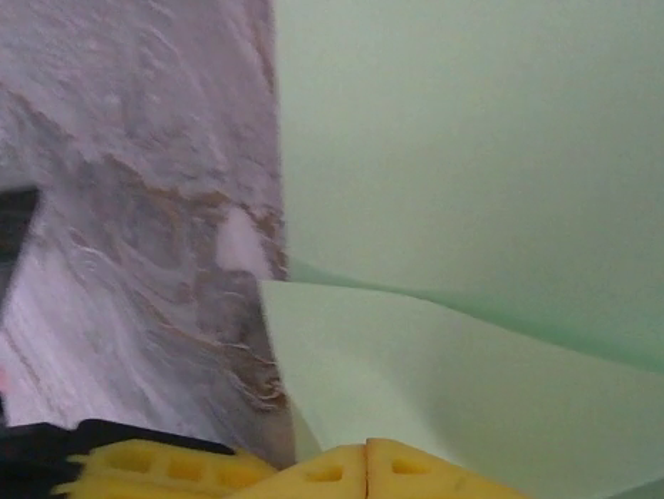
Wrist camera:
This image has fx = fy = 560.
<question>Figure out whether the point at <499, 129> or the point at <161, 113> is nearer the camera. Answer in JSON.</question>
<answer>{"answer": "point at <499, 129>"}</answer>
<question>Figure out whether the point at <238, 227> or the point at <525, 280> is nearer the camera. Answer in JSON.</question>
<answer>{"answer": "point at <525, 280>"}</answer>
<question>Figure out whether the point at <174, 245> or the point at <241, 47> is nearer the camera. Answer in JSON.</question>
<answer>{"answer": "point at <241, 47>"}</answer>
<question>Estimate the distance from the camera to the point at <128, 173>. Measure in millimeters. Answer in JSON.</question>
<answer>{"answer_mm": 169}</answer>
